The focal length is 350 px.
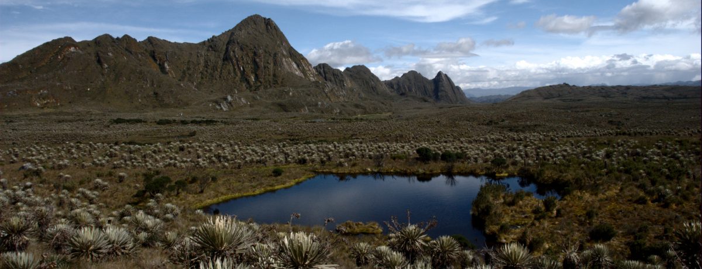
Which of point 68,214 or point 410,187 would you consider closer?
point 68,214

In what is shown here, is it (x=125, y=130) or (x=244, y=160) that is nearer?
(x=244, y=160)

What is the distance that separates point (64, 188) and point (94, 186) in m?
1.51

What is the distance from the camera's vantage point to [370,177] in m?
29.7

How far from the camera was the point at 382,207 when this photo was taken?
70.1 feet

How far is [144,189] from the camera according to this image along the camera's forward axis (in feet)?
74.4

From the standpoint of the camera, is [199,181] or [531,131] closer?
[199,181]

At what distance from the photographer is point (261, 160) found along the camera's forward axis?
109ft

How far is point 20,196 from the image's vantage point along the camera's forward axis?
1812 cm

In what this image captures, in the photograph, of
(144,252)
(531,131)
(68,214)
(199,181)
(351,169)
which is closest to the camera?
(144,252)

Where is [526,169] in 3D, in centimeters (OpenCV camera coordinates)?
(1395, 277, 2808)

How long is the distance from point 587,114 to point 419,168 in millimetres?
67671

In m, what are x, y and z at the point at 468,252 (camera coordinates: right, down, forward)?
(3.68, 3.68, 11.02)

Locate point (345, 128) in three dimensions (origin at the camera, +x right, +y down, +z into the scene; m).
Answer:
(-1.05, -1.05, 66.38)

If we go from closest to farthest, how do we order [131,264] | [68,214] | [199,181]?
[131,264], [68,214], [199,181]

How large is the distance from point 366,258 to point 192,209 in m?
13.6

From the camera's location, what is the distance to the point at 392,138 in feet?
168

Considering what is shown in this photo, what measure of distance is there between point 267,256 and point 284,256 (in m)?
0.56

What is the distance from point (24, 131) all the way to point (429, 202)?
221ft

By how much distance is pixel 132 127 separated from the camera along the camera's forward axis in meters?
67.1

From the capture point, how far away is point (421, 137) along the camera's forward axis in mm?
51031

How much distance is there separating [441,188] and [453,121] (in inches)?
2042

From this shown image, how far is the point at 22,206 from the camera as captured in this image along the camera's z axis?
52.1ft
